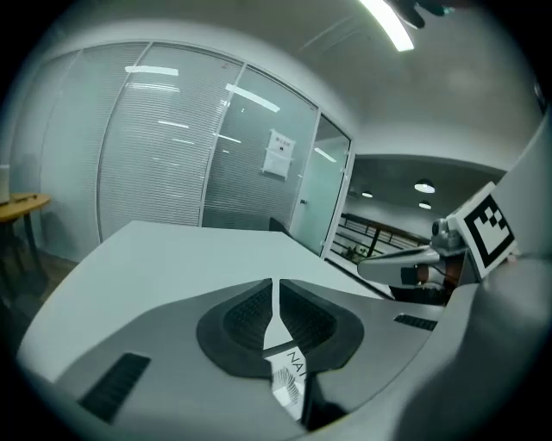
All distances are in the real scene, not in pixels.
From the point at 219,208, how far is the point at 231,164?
452mm

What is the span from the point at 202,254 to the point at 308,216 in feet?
8.402

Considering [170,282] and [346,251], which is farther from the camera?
[346,251]

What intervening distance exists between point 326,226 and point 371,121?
2.276 meters

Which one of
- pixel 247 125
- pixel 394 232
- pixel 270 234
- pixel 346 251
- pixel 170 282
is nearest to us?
pixel 170 282

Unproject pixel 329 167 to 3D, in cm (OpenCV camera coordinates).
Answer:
(90.4, -90.4, 213.6)

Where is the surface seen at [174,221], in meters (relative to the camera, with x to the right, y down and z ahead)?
(-0.985, 0.033, 1.038)

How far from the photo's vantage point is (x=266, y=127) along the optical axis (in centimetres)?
122.9

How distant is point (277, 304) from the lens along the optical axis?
30.9 centimetres

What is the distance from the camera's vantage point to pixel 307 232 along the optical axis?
2824mm

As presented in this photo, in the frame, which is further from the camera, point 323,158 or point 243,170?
point 323,158

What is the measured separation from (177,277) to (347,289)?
0.575 meters

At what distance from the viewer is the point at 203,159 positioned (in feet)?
3.383

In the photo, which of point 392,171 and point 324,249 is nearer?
point 324,249

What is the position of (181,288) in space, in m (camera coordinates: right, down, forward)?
(-0.255, 0.186, 0.270)

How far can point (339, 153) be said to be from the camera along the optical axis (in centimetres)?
206.9

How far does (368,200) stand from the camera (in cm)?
424.3

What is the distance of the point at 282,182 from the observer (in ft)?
5.022

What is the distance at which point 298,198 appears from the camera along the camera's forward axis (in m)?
1.736

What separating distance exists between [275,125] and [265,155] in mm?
377

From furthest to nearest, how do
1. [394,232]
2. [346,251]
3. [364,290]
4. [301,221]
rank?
[301,221] > [346,251] > [394,232] > [364,290]

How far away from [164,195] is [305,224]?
2555 mm

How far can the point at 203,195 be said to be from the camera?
111.1 centimetres
